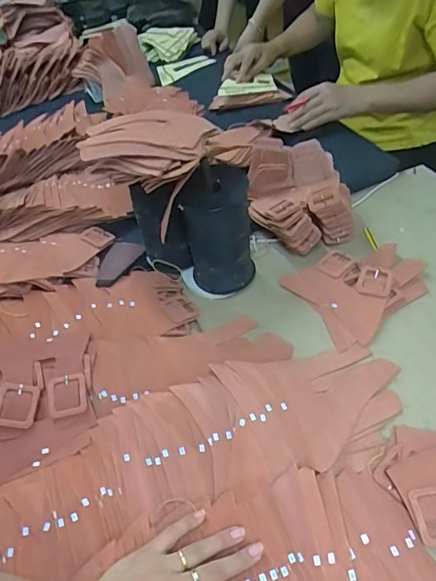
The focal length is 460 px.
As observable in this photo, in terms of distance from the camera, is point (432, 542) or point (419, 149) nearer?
point (432, 542)

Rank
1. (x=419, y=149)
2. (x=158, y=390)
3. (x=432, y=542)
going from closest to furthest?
(x=432, y=542)
(x=158, y=390)
(x=419, y=149)

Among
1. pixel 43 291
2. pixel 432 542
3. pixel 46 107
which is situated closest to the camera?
pixel 432 542

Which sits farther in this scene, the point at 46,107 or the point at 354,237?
the point at 46,107

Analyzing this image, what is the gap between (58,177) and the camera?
836 millimetres

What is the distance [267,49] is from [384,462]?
95.7cm

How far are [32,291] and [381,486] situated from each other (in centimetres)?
55.0

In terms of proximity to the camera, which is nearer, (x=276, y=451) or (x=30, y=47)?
(x=276, y=451)

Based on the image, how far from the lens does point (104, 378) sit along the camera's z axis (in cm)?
60.3

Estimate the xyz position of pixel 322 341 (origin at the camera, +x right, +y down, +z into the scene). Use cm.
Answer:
(14.4, 6.9, 62.9)

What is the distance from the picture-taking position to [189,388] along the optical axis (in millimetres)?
560

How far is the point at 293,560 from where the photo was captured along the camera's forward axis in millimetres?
430

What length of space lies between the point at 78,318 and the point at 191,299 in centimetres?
17.2

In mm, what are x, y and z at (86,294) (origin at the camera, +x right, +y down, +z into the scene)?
(-200, 6, 700)

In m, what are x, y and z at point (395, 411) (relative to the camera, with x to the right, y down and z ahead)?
(0.212, 0.145, 0.549)

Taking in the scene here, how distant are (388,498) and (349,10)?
1140mm

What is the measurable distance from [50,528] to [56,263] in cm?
38.8

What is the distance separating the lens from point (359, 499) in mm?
474

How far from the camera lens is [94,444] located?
533 mm

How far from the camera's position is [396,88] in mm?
923

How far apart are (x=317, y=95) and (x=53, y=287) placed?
2.096ft

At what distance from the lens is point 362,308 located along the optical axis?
65.1 cm

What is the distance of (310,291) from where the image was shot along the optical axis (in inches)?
27.07
